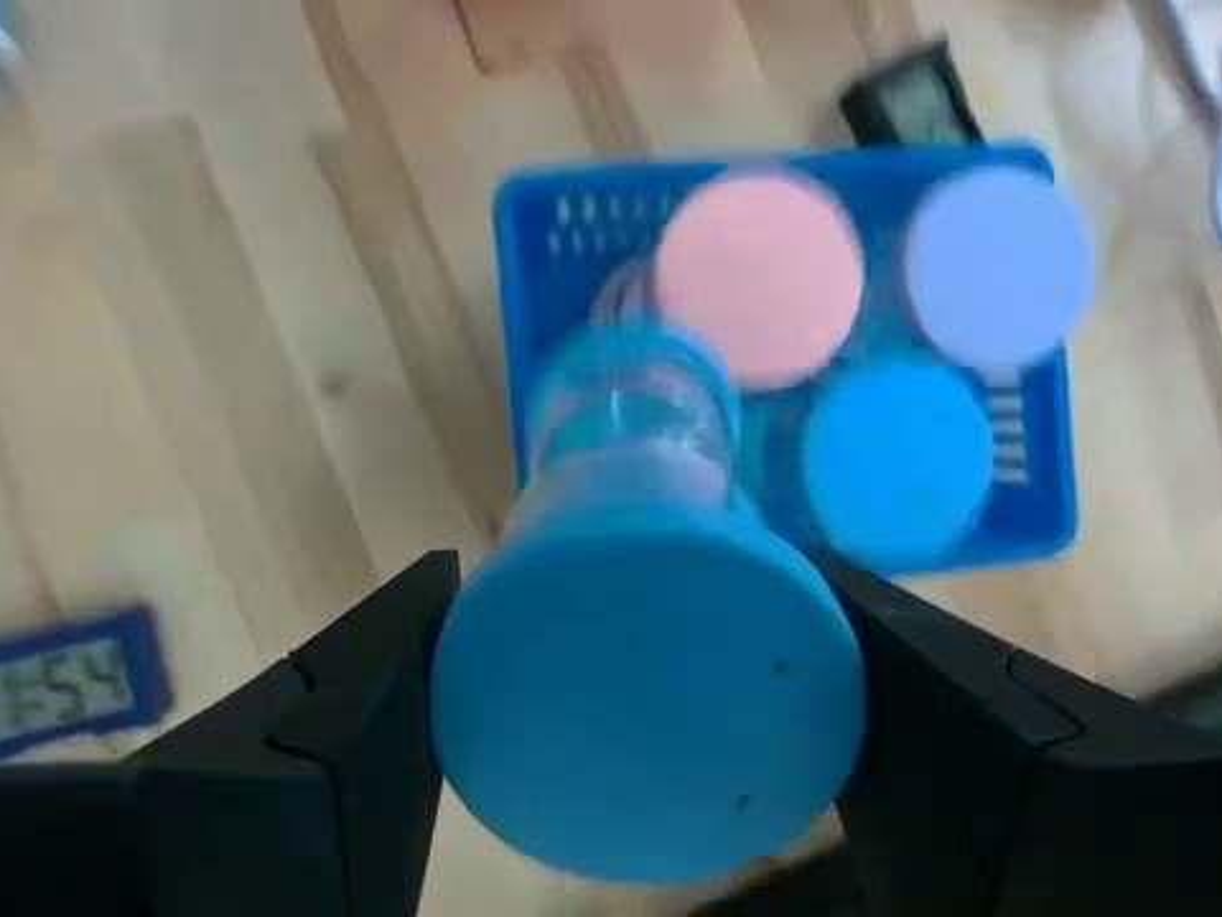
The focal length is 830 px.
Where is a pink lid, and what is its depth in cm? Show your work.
Pixel: (759, 266)
Endpoints: (684, 201), (842, 342)
Span in pixels = √((842 − 684)² + (342 − 201)²) = 212 px
Real span ≈ 4.3 cm
Depth = focal length × real span ÷ span in pixels = 830 × 4.3 ÷ 212 = 16.8 cm
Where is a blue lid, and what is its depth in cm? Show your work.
Pixel: (647, 683)
Endpoints: (435, 706), (862, 685)
Span in pixels = √((862 − 435)² + (706 − 685)²) = 428 px
Real span ≈ 4.1 cm
Depth = focal length × real span ÷ span in pixels = 830 × 4.1 ÷ 428 = 8.0 cm
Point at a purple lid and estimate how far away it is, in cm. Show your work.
Pixel: (999, 245)
Endpoints: (999, 166), (999, 368)
Span in pixels = 368 − 166 = 202 px
Real span ≈ 4.2 cm
Depth = focal length × real span ÷ span in pixels = 830 × 4.2 ÷ 202 = 17.3 cm
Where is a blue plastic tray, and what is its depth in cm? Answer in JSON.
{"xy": [579, 215], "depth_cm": 21.0}
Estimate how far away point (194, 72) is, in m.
0.251
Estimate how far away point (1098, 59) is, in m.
0.283
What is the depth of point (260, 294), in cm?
25.6
